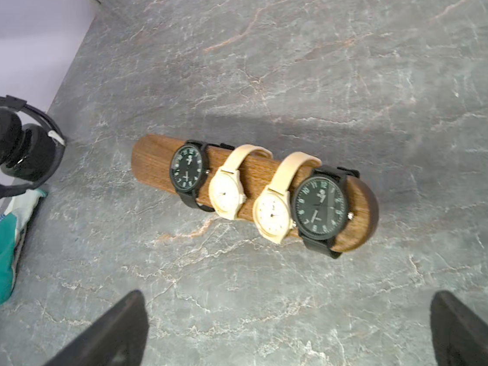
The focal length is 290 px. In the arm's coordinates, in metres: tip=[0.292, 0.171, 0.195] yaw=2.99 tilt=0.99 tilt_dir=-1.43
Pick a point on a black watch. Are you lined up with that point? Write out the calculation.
Black watch: pixel (189, 162)
Going straight down, the gripper lands at: (376, 305)
Gap right in the picture ≈ -0.133 m
Gap up in the picture ≈ 0.105 m
Picture right, in the arm's axes = (cos(yaw), sin(yaw)) = (cos(2.99), sin(2.99)) = (-0.989, 0.151)
Picture up, in the arm's axes = (-sin(yaw), cos(yaw)) = (-0.151, -0.989)
Move = gap right × picture right + gap up × picture up = -0.133 × (-0.989, 0.151) + 0.105 × (-0.151, -0.989) = (0.116, -0.124) m
New position = tip + move = (0.292, 0.171) + (0.116, -0.124) = (0.408, 0.047) m
Length of the move = √(0.116² + (-0.124)²) = 0.170 m
Lined up (within 0.02 m)? 0.170 ≥ 0.02, so no
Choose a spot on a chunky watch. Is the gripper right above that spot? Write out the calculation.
Chunky watch: pixel (271, 209)
Going straight down, the gripper lands at: (376, 305)
Gap right in the picture ≈ -0.052 m
Gap up in the picture ≈ 0.058 m
Picture right, in the arm's axes = (cos(yaw), sin(yaw)) = (cos(2.99), sin(2.99)) = (-0.989, 0.151)
Picture up, in the arm's axes = (-sin(yaw), cos(yaw)) = (-0.151, -0.989)
Move = gap right × picture right + gap up × picture up = -0.052 × (-0.989, 0.151) + 0.058 × (-0.151, -0.989) = (0.043, -0.065) m
New position = tip + move = (0.292, 0.171) + (0.043, -0.065) = (0.335, 0.106) m
Length of the move = √(0.043² + (-0.065)²) = 0.078 m
Lined up (within 0.02 m)? 0.078 ≥ 0.02, so no
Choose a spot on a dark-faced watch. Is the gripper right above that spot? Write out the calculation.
Dark-faced watch: pixel (320, 203)
Going straight down, the gripper lands at: (376, 305)
Gap right in the picture ≈ -0.015 m
Gap up in the picture ≈ 0.057 m
Picture right, in the arm's axes = (cos(yaw), sin(yaw)) = (cos(2.99), sin(2.99)) = (-0.989, 0.151)
Picture up, in the arm's axes = (-sin(yaw), cos(yaw)) = (-0.151, -0.989)
Move = gap right × picture right + gap up × picture up = -0.015 × (-0.989, 0.151) + 0.057 × (-0.151, -0.989) = (0.006, -0.059) m
New position = tip + move = (0.292, 0.171) + (0.006, -0.059) = (0.298, 0.112) m
Length of the move = √(0.006² + (-0.059)²) = 0.059 m
Lined up (within 0.02 m)? 0.059 ≥ 0.02, so no
